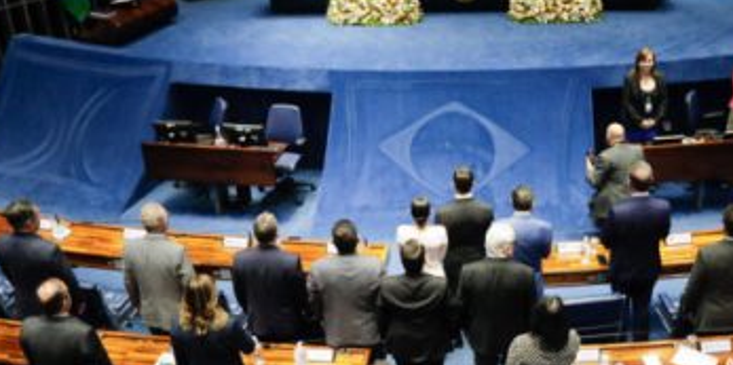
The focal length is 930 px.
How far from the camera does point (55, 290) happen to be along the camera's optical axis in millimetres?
5288

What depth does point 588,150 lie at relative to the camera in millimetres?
9591

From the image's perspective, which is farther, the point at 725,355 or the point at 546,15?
the point at 546,15

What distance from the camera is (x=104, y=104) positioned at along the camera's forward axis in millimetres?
11064

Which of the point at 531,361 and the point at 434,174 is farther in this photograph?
the point at 434,174

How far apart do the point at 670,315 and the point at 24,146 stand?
779 centimetres

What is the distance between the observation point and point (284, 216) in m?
10.0

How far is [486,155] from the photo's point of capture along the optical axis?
9.79m

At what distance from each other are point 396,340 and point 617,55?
274 inches

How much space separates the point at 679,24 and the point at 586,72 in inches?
145

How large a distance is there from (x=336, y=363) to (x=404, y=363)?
478mm

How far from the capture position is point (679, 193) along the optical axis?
389 inches

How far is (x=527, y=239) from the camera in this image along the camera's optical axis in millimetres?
6465

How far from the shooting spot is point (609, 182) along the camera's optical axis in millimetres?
7727

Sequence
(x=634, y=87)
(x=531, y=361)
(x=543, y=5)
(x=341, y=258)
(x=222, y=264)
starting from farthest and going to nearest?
(x=543, y=5) → (x=634, y=87) → (x=222, y=264) → (x=341, y=258) → (x=531, y=361)

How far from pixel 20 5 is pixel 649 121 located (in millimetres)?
8928

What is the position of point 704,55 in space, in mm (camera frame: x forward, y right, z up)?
(11178, 4195, 1581)

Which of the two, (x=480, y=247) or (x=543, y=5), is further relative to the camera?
(x=543, y=5)

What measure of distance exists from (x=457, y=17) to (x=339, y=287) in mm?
8060

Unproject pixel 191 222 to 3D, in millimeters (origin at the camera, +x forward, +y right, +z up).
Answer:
(9992, -1819, -422)

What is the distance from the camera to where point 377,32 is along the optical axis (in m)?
12.8

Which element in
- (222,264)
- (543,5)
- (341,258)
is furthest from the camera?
(543,5)

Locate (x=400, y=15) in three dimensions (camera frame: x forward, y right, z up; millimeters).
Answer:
(12991, 479, 2326)
